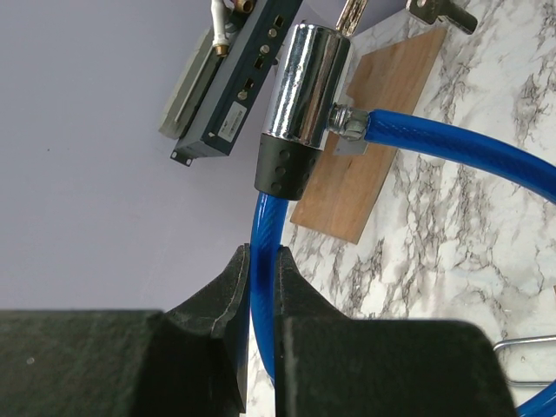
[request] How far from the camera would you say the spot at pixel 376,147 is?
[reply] 645 mm
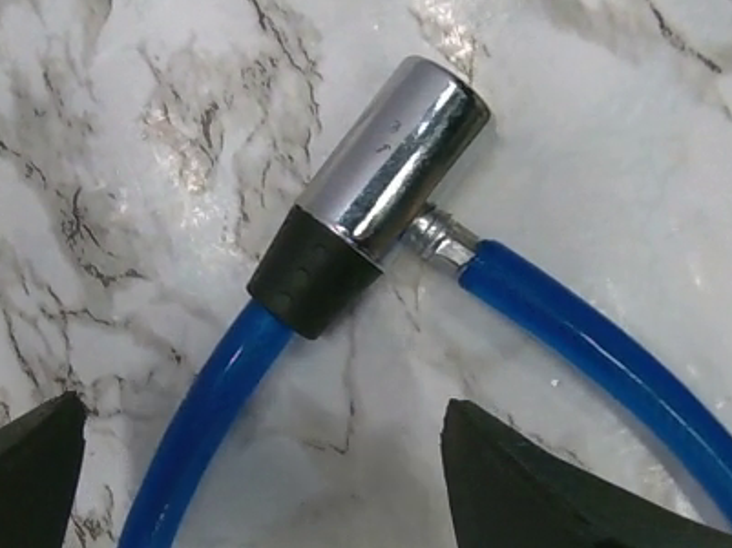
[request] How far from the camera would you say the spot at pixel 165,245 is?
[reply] 168 mm
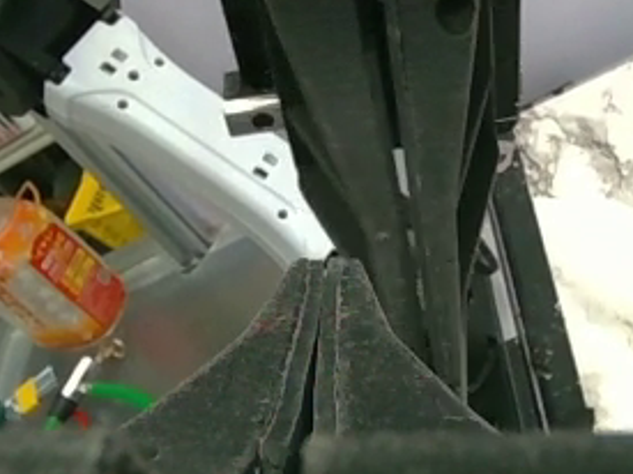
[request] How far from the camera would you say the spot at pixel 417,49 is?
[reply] 176 mm
